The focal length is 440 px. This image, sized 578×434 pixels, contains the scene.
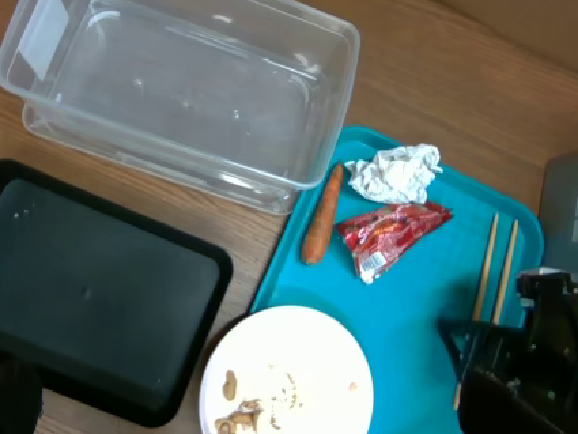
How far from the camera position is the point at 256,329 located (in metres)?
0.46

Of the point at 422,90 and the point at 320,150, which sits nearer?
the point at 320,150

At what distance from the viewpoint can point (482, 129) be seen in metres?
0.60

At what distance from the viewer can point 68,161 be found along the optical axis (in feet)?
1.53

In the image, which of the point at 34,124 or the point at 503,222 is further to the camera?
the point at 503,222

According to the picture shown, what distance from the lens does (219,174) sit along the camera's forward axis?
1.545 ft

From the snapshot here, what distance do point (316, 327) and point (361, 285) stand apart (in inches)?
2.94

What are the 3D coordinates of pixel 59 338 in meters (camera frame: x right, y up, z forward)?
(-0.235, -0.124, 0.429)

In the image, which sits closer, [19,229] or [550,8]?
[19,229]

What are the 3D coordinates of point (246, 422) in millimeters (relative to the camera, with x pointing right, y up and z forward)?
(-43, -209, 443)

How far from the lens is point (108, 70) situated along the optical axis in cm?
49.3

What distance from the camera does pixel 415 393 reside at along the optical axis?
506 mm

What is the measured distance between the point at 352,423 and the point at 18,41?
1.658ft

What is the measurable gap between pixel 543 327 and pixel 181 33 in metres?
0.49

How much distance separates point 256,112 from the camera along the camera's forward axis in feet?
1.73

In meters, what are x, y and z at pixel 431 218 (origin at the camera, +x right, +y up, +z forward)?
(0.163, -0.002, 0.524)

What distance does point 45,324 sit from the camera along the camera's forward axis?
0.43 meters

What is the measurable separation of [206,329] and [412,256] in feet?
0.84

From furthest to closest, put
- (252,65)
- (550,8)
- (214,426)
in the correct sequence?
(550,8), (252,65), (214,426)

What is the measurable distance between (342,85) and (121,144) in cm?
24.0

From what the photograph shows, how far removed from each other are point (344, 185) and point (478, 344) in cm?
21.9

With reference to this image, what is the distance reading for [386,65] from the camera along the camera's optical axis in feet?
1.92

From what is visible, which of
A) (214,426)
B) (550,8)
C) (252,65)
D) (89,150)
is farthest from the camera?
(550,8)
